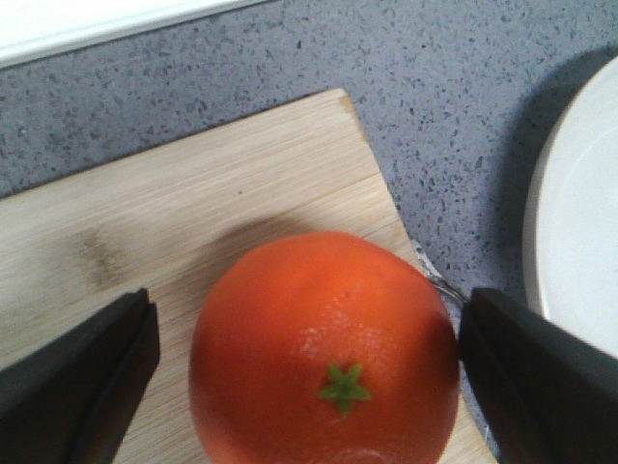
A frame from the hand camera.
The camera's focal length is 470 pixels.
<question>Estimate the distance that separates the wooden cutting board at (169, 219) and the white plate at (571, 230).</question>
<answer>0.170 meters</answer>
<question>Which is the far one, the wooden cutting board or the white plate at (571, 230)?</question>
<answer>the white plate</answer>
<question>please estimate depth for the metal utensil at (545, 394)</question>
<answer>0.077 meters</answer>
